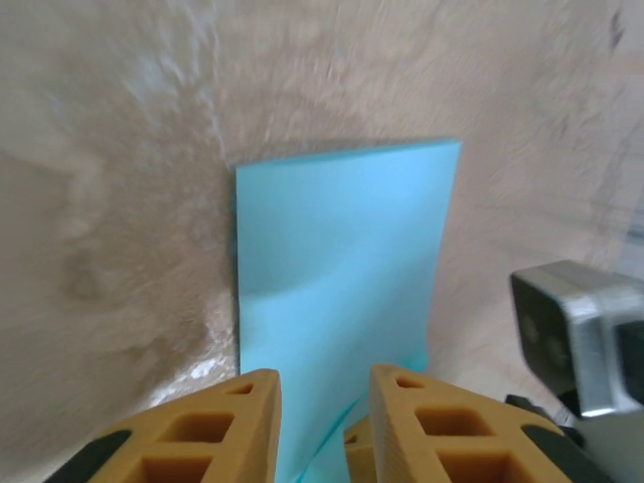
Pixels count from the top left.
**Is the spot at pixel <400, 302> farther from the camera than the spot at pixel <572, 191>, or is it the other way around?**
The spot at pixel <572, 191> is further away.

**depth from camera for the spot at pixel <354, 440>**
The spot at pixel <354, 440> sits about 15.6 cm away.

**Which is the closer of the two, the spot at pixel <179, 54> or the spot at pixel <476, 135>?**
The spot at pixel <179, 54> is nearer.

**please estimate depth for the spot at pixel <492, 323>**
The camera is 24.6 cm from the spot at pixel <492, 323>.

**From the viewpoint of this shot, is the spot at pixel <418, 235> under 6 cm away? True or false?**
False.

